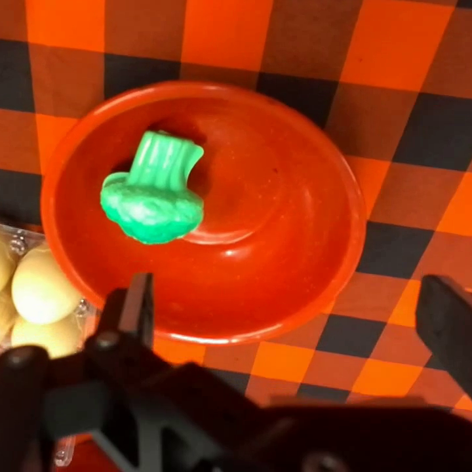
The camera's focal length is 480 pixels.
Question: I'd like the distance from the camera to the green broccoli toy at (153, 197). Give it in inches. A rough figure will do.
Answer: 10 inches

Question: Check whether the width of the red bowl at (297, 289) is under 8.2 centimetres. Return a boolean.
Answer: false

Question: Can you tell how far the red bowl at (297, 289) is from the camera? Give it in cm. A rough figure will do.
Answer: 27 centimetres

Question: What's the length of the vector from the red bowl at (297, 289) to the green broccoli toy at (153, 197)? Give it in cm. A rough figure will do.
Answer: 10 centimetres

